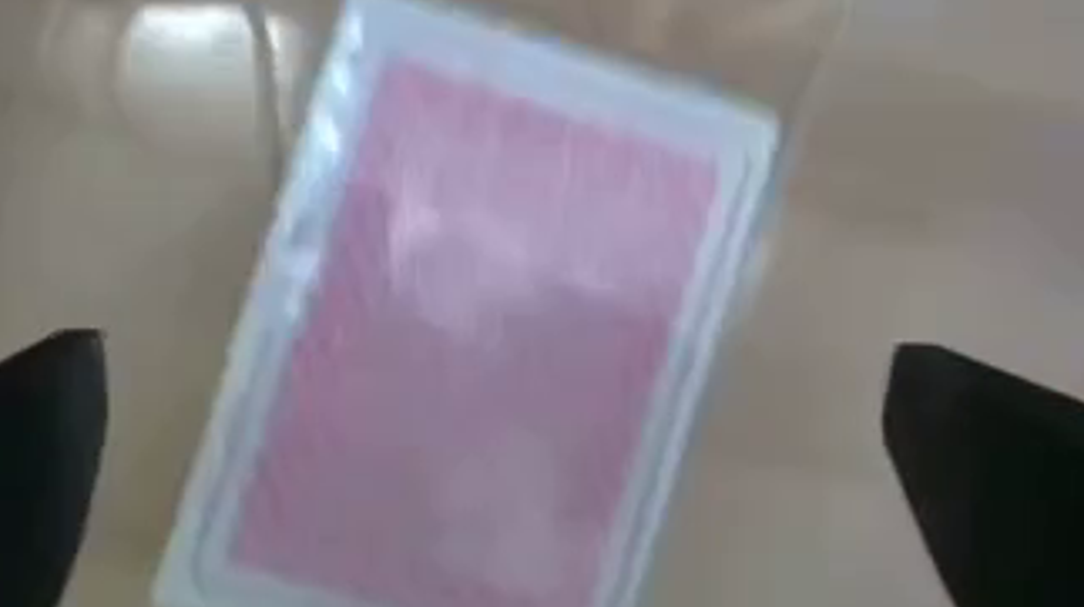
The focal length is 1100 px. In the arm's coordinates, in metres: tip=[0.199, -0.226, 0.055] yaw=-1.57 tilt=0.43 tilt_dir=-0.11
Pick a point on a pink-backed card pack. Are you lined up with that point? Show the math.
Pink-backed card pack: pixel (521, 196)
Spot straight below the gripper: (460, 349)
Error right in the image: about 0.009 m
Error up in the image: about 0.021 m
Image right, in the arm's axes = (cos(yaw), sin(yaw)) = (cos(-1.57), sin(-1.57)) = (0.001, -1.000)
Image up, in the arm's axes = (-sin(yaw), cos(yaw)) = (1.000, 0.001)
Move = error right * image right + error up * image up = 0.009 * (0.001, -1.000) + 0.021 * (1.000, 0.001) = (0.021, -0.009) m
Goal = tip + move = (0.199, -0.226) + (0.021, -0.009) = (0.220, -0.235) m
Length of the move = sqrt(0.021^2 + (-0.009)^2) = 0.023 m
Lined up (within 0.02 m)? 0.023 >= 0.02, so no
